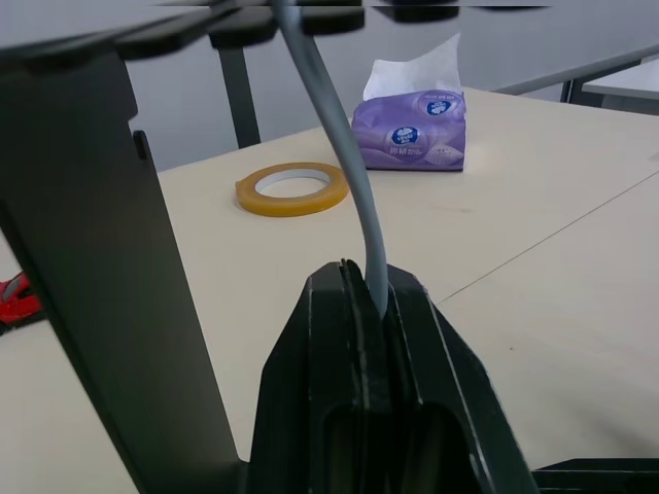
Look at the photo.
- Does the spot at <336, 268> appear deeper in the image than the spot at <383, 93>?
- No.
